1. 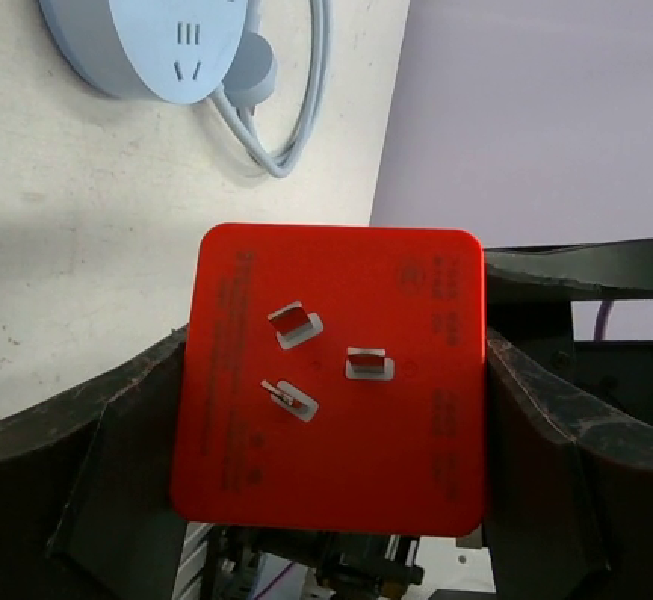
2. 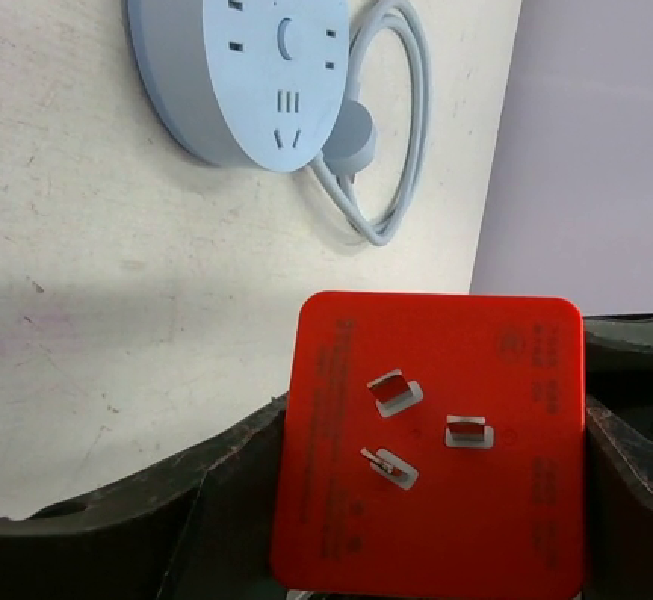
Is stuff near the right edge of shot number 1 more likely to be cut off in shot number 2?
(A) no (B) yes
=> B
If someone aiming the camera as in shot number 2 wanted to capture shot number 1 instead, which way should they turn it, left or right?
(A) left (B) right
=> B
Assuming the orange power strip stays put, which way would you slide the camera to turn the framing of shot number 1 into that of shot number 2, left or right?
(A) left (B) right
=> A
